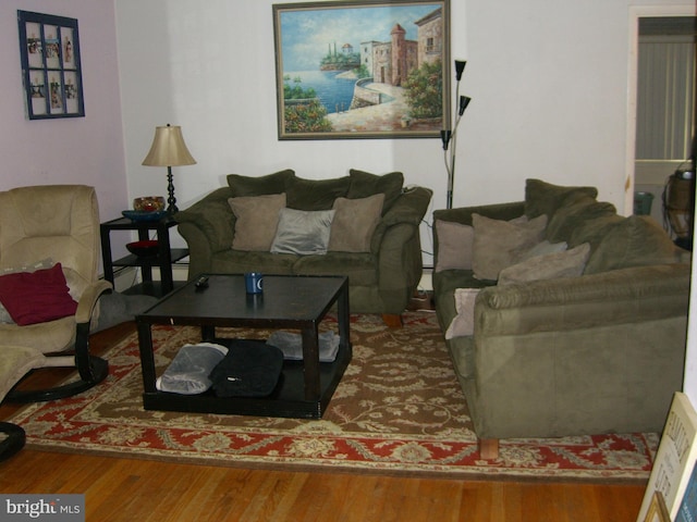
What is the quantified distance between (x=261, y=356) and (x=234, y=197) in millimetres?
2131

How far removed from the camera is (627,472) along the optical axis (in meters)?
3.18

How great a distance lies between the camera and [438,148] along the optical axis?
593 cm

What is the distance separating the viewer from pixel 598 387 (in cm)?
320

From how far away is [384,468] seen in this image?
328cm

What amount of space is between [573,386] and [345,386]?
1.37 m

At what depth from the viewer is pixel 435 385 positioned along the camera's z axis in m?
4.15

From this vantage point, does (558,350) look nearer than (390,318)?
Yes

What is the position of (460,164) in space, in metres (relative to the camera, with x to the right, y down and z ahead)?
(0.86, -0.74, 5.96)

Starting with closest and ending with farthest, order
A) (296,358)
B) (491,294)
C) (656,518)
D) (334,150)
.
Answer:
(656,518)
(491,294)
(296,358)
(334,150)

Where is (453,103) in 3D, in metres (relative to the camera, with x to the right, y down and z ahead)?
(0.80, -1.20, 5.86)

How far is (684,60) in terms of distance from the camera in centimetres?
816

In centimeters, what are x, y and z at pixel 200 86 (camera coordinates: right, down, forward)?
(-119, -141, 620)

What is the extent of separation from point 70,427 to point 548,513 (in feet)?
7.50

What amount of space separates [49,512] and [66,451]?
0.51 meters

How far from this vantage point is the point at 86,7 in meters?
5.79

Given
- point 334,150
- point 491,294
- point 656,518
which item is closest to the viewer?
point 656,518

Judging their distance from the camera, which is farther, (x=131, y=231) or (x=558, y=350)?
(x=131, y=231)

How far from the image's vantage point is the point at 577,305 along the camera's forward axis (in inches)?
121

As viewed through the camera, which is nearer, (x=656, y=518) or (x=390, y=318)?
(x=656, y=518)

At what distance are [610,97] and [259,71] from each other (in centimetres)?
268

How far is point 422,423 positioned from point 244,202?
2.57 m

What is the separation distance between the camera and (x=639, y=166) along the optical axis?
326 inches
